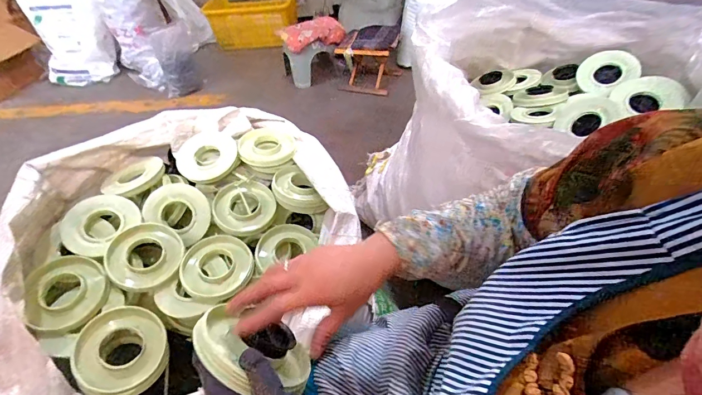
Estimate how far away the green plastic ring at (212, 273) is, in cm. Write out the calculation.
Opposite edges: (178, 269), (254, 269)
Actual span: about 14.5 cm
Apparent span = 254 - 178 = 76 px
Focal length: about 360 px
Depth = focal length * actual span / apparent span = 360 * 14.5 / 76 = 68.7 cm
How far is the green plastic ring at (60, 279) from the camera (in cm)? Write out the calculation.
Opposite edges: (23, 295), (108, 295)
Actual span: about 14.8 cm
Apparent span = 108 - 23 = 85 px
Depth = focal length * actual span / apparent span = 360 * 14.8 / 85 = 62.7 cm
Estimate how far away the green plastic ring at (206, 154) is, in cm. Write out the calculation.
Opposite edges: (174, 157), (238, 157)
Actual span: about 14.6 cm
Apparent span = 238 - 174 = 64 px
Depth = focal length * actual span / apparent span = 360 * 14.6 / 64 = 82.1 cm
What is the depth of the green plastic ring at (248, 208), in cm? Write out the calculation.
Opposite edges: (211, 207), (277, 207)
Actual span: about 14.1 cm
Apparent span = 277 - 211 = 66 px
Depth = focal length * actual span / apparent span = 360 * 14.1 / 66 = 76.9 cm
